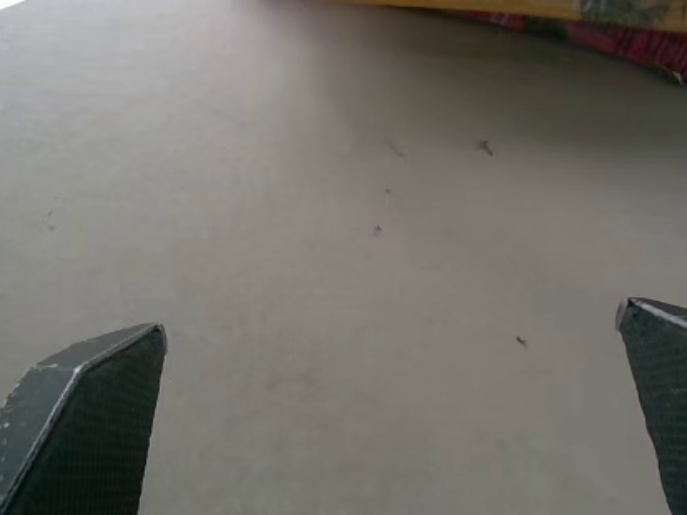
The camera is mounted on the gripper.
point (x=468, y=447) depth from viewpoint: 16.0 cm
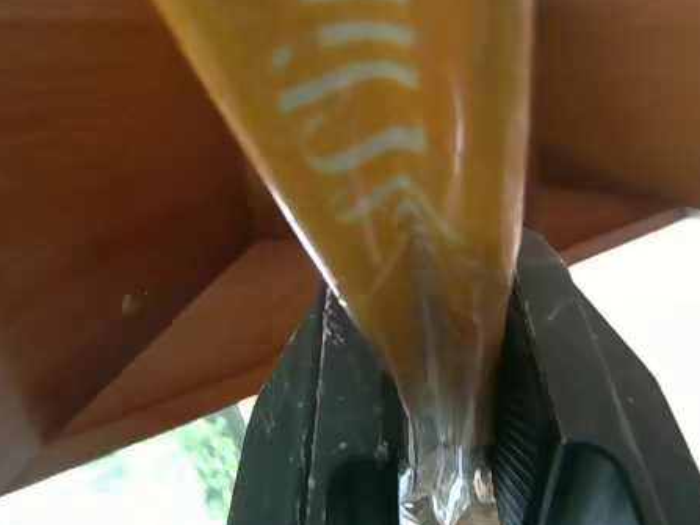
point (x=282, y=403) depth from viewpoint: 6.6 cm
